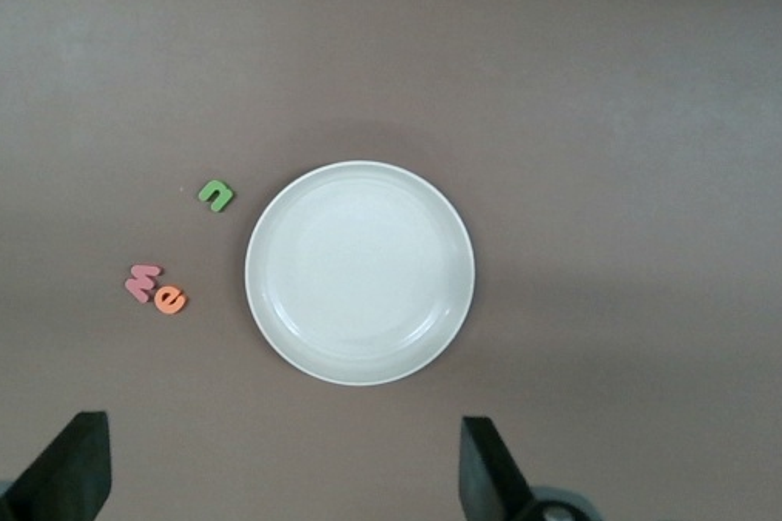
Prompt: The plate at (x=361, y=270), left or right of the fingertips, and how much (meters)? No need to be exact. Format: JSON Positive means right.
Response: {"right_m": 0.04}

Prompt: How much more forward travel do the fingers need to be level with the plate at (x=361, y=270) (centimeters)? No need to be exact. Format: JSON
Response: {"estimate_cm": 37}

